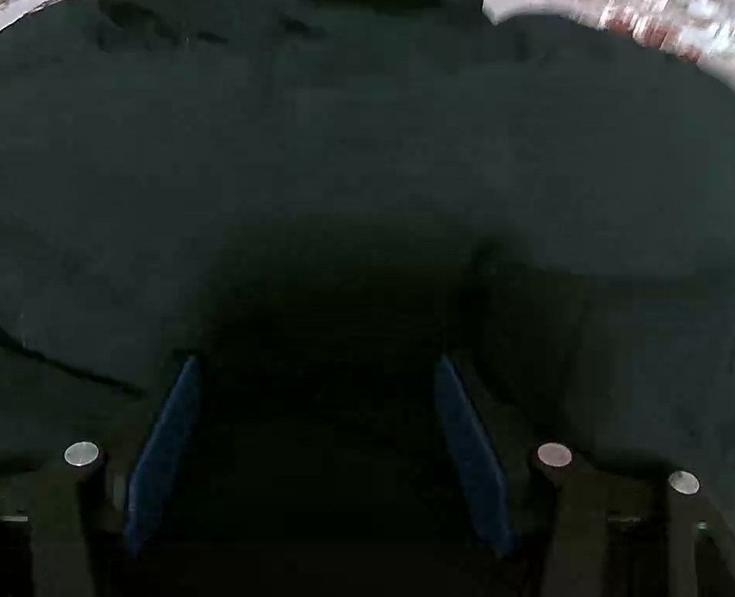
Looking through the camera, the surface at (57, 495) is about 6.1 cm away.
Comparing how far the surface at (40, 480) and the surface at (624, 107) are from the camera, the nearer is the surface at (40, 480).
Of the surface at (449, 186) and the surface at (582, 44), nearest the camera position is the surface at (449, 186).
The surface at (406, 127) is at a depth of 15.8 cm.
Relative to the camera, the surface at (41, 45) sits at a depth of 22.2 cm.
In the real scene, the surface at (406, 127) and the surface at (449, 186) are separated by 3.0 cm, point to point.
